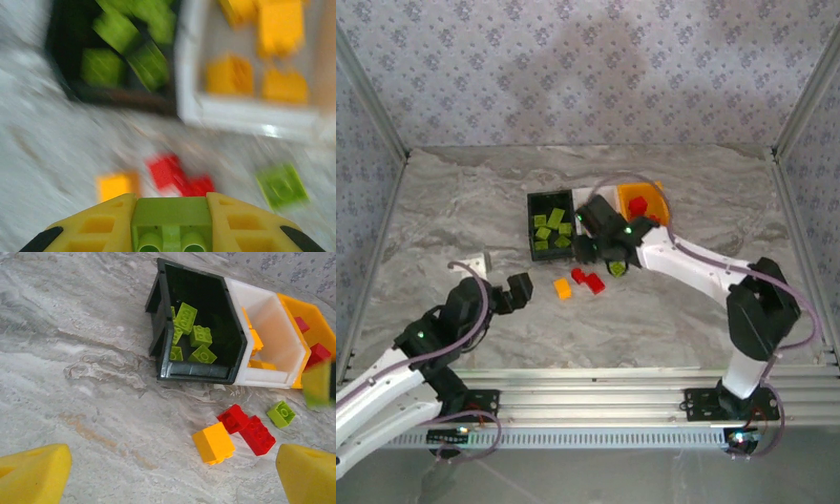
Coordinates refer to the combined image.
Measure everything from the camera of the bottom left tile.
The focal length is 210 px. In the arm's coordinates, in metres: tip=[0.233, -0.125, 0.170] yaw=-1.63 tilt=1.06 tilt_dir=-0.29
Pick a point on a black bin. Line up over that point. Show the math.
Black bin: pixel (197, 371)
Spot straight below the gripper: (117, 484)
Offset right in the image ≈ 0.081 m
Offset up in the image ≈ 0.138 m
Image right, in the arm's axes = (cos(yaw), sin(yaw)) = (cos(-1.63), sin(-1.63)) = (-0.059, -0.998)
Image up, in the arm's axes = (-sin(yaw), cos(yaw)) = (0.998, -0.059)
Move = offset right * image right + offset up * image up = 0.081 * (-0.059, -0.998) + 0.138 * (0.998, -0.059) = (0.133, -0.089) m
Goal = tip + move = (0.233, -0.125) + (0.133, -0.089) = (0.366, -0.214) m
Distance to move = sqrt(0.133^2 + (-0.089)^2) = 0.160 m
Already lined up (within 0.02 m)? 0.160 >= 0.02, so no
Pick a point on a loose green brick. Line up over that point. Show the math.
Loose green brick: pixel (280, 413)
Spot straight below the gripper: (117, 484)
Offset right in the image ≈ 0.240 m
Offset up in the image ≈ 0.108 m
Image right, in the arm's axes = (cos(yaw), sin(yaw)) = (cos(-1.63), sin(-1.63)) = (-0.059, -0.998)
Image up, in the arm's axes = (-sin(yaw), cos(yaw)) = (0.998, -0.059)
Move = offset right * image right + offset up * image up = 0.240 * (-0.059, -0.998) + 0.108 * (0.998, -0.059) = (0.094, -0.246) m
Goal = tip + move = (0.233, -0.125) + (0.094, -0.246) = (0.327, -0.371) m
Distance to move = sqrt(0.094^2 + (-0.246)^2) = 0.263 m
Already lined up (within 0.02 m)? 0.263 >= 0.02, so no
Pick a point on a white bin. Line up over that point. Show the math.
White bin: pixel (265, 377)
Spot straight below the gripper: (117, 484)
Offset right in the image ≈ 0.204 m
Offset up in the image ≈ 0.156 m
Image right, in the arm's axes = (cos(yaw), sin(yaw)) = (cos(-1.63), sin(-1.63)) = (-0.059, -0.998)
Image up, in the arm's axes = (-sin(yaw), cos(yaw)) = (0.998, -0.059)
Move = offset right * image right + offset up * image up = 0.204 * (-0.059, -0.998) + 0.156 * (0.998, -0.059) = (0.144, -0.213) m
Goal = tip + move = (0.233, -0.125) + (0.144, -0.213) = (0.377, -0.338) m
Distance to move = sqrt(0.144^2 + (-0.213)^2) = 0.257 m
Already lined up (within 0.02 m)? 0.257 >= 0.02, so no
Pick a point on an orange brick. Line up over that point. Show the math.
Orange brick: pixel (214, 443)
Spot straight below the gripper: (117, 484)
Offset right in the image ≈ 0.103 m
Offset up in the image ≈ 0.046 m
Image right, in the arm's axes = (cos(yaw), sin(yaw)) = (cos(-1.63), sin(-1.63)) = (-0.059, -0.998)
Image up, in the arm's axes = (-sin(yaw), cos(yaw)) = (0.998, -0.059)
Move = offset right * image right + offset up * image up = 0.103 * (-0.059, -0.998) + 0.046 * (0.998, -0.059) = (0.040, -0.106) m
Goal = tip + move = (0.233, -0.125) + (0.040, -0.106) = (0.273, -0.231) m
Distance to move = sqrt(0.040^2 + (-0.106)^2) = 0.113 m
Already lined up (within 0.02 m)? 0.113 >= 0.02, so no
